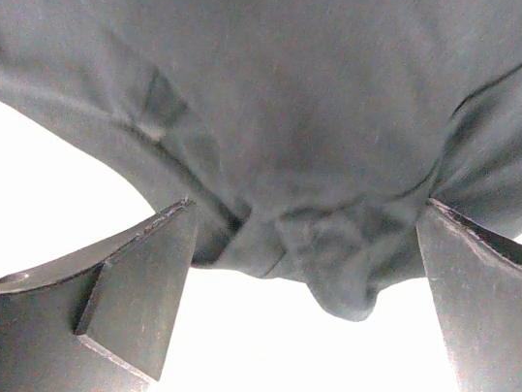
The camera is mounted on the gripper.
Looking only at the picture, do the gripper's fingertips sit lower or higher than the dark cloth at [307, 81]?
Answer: lower
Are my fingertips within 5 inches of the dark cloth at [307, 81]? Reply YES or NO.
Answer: YES
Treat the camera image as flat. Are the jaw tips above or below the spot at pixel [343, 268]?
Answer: above
